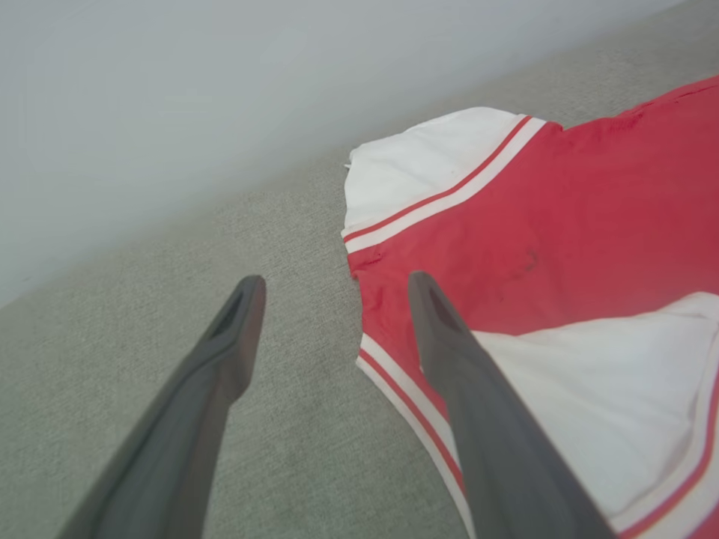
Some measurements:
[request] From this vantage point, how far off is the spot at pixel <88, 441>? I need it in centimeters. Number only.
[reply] 20.4
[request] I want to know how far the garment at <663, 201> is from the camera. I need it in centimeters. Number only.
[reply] 21.4
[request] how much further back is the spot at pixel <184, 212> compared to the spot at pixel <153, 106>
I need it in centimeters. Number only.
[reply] 9.8
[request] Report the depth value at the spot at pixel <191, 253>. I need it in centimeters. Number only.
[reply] 28.6
